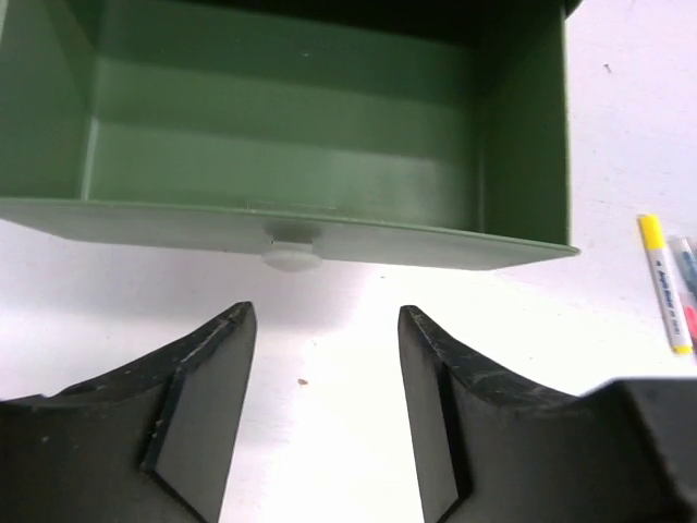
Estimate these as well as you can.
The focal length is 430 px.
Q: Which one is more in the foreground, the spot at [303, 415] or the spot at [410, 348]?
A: the spot at [410, 348]
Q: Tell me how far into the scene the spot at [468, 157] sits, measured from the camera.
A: 201 mm
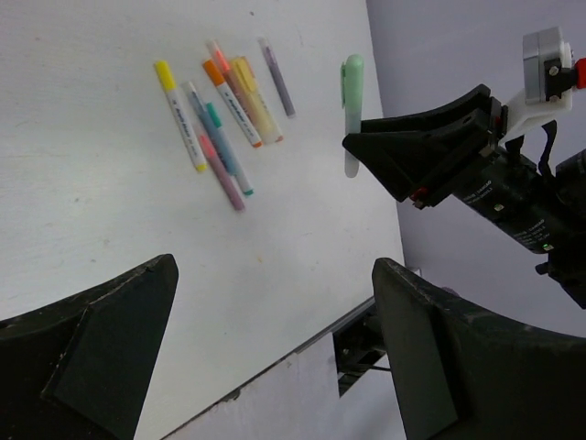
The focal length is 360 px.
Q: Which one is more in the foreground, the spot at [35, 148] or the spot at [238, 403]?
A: the spot at [35, 148]
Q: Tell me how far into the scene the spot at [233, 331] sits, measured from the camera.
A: 435 mm
